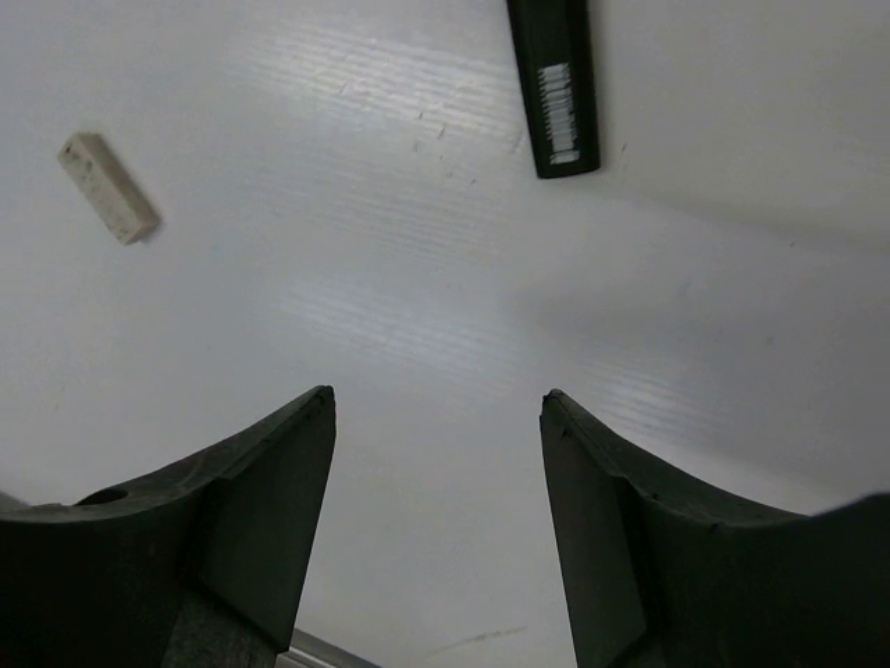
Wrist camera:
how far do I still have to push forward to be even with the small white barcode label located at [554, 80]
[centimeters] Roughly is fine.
Approx. 10 cm.

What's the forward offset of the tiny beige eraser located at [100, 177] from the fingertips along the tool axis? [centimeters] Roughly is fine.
Approx. 15 cm.

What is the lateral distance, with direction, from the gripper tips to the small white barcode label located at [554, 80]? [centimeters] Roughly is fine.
Right 4 cm.

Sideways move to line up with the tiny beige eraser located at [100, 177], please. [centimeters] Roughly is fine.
Left 17 cm.

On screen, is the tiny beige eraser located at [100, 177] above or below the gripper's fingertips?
Above.

